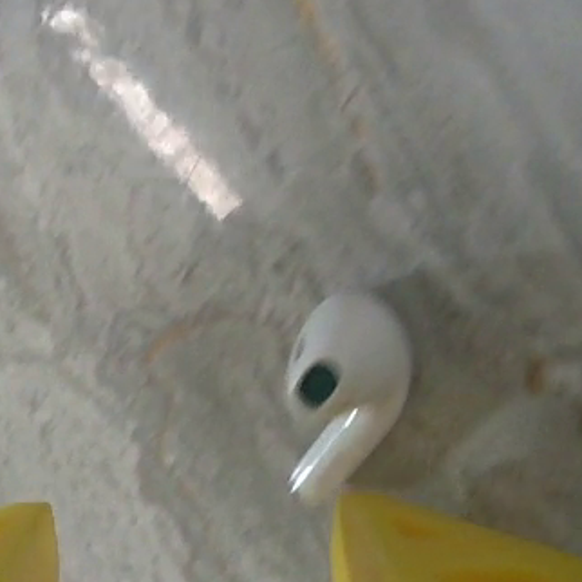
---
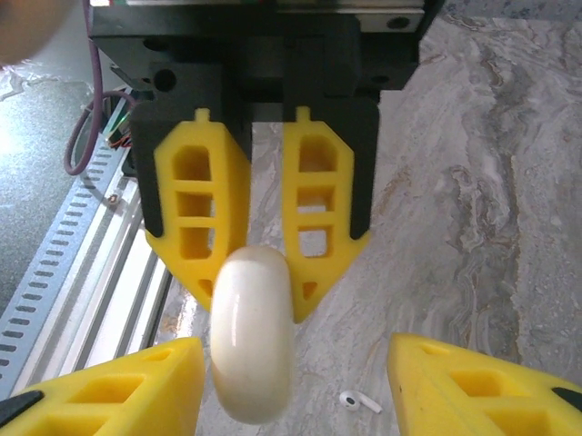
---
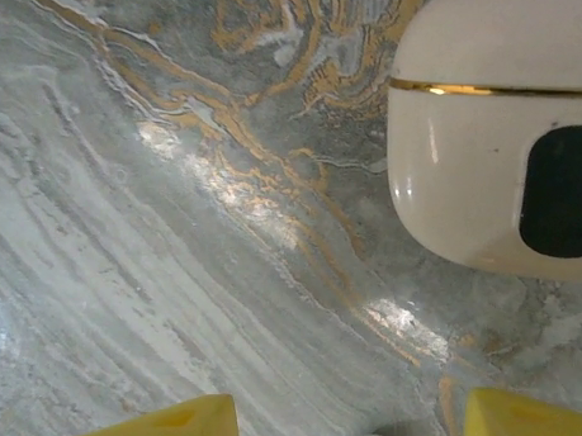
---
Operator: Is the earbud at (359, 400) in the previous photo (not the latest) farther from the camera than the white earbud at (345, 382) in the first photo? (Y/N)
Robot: Y
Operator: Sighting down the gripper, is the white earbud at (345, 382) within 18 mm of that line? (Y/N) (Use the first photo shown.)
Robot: N
